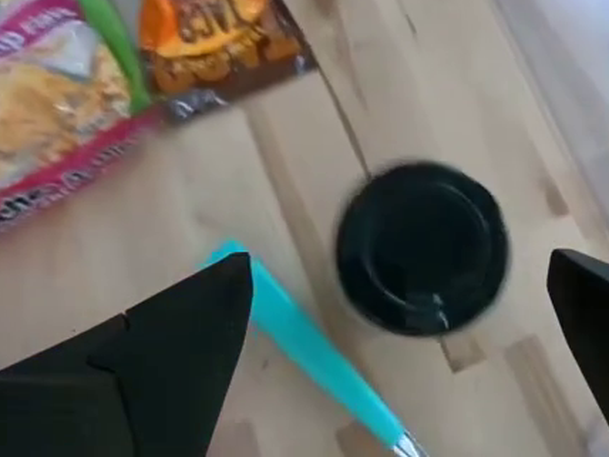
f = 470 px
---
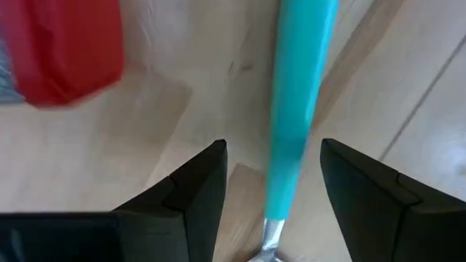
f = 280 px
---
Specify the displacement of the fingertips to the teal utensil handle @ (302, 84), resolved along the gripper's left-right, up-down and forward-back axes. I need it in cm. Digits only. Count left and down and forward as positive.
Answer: (-0.7, -2.8, +0.2)
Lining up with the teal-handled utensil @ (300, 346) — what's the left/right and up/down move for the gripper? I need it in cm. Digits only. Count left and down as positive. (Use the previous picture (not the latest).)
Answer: (+3.9, +7.0)
